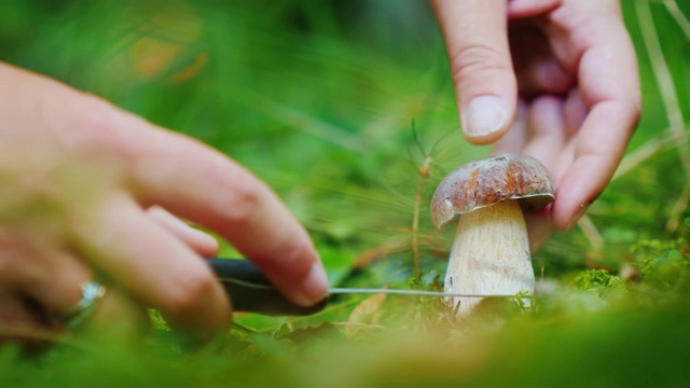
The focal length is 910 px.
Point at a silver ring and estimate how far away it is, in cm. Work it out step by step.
Location: (84, 304)
Endpoints: (68, 327), (99, 283)
Size in pixels = sqrt((99 - 68)**2 + (327 - 283)**2) = 54 px
True size ~ 1.4 cm
Depth = focal length * true size / size in pixels = 910 * 1.4 / 54 = 23.6 cm
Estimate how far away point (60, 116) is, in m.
0.240
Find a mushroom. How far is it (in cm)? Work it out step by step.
Location: (490, 225)
Endpoints: (466, 316), (507, 154)
Size in pixels = sqrt((507 - 466)**2 + (316 - 154)**2) = 167 px
True size ~ 6.0 cm
Depth = focal length * true size / size in pixels = 910 * 6.0 / 167 = 32.7 cm
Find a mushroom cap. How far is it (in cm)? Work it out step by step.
Location: (492, 186)
Endpoints: (431, 199), (549, 174)
Size in pixels = sqrt((549 - 431)**2 + (199 - 174)**2) = 121 px
True size ~ 4.3 cm
Depth = focal length * true size / size in pixels = 910 * 4.3 / 121 = 32.3 cm
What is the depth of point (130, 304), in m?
0.248
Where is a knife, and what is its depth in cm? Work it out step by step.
Location: (278, 304)
Endpoints: (223, 285), (521, 298)
Size in pixels = sqrt((521 - 223)**2 + (298 - 285)**2) = 298 px
True size ~ 9.0 cm
Depth = focal length * true size / size in pixels = 910 * 9.0 / 298 = 27.5 cm
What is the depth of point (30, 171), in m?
0.233
